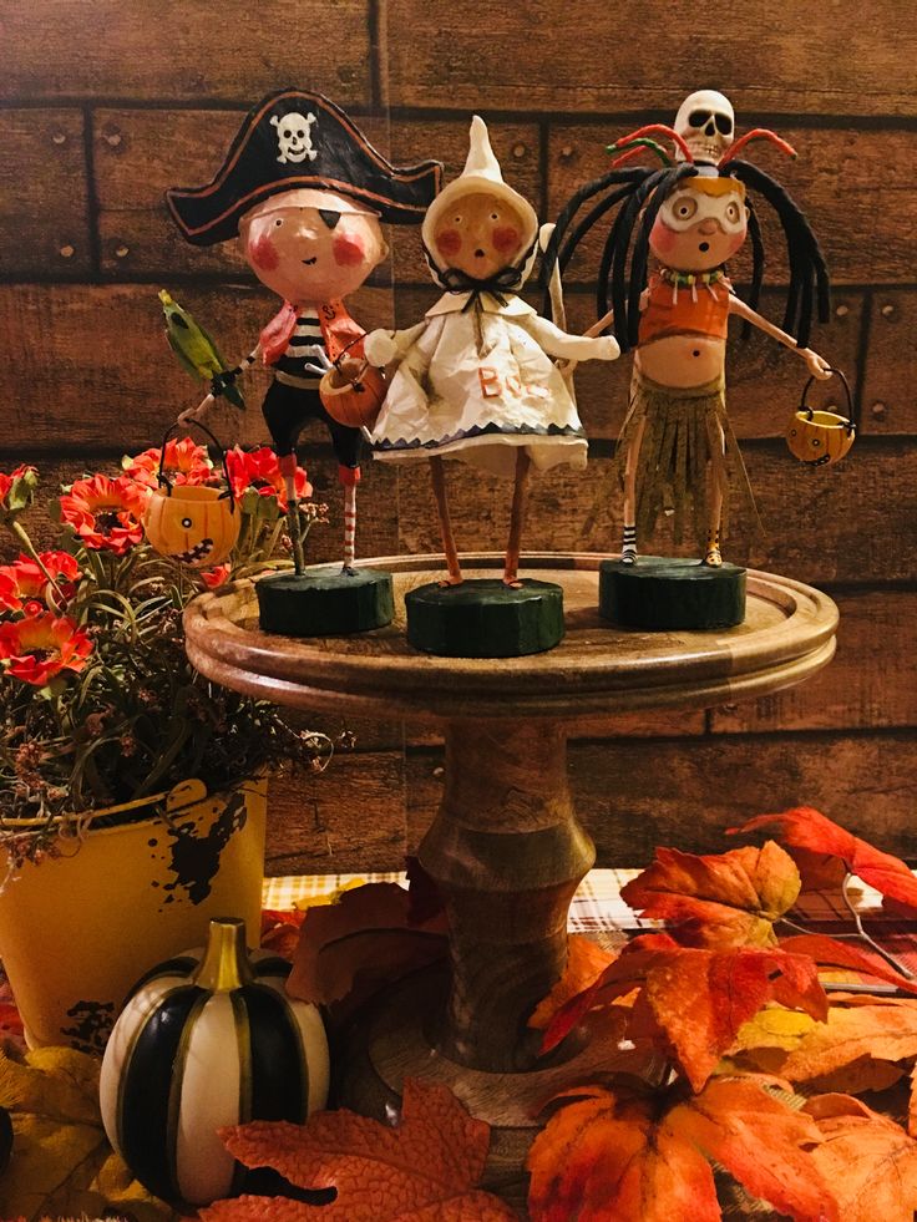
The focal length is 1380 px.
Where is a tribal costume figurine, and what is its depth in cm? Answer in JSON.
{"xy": [688, 307], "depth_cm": 61.9}
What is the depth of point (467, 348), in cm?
56.3
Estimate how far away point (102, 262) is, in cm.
83.9
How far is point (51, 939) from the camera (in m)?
0.67
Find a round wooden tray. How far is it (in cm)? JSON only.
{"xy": [533, 678], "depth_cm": 50.1}
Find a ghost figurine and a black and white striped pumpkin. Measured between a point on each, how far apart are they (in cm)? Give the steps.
Ghost figurine: at (481, 351), depth: about 56.0 cm
Black and white striped pumpkin: at (207, 1064), depth: about 58.8 cm
Difference across the image: about 32.1 cm
Depth difference = 58.8 - 56.0 = 2.8 cm
Distance = sqrt(difference across the image^2 + depth difference^2) = sqrt(32.1^2 + 2.8^2) = 32.2 cm
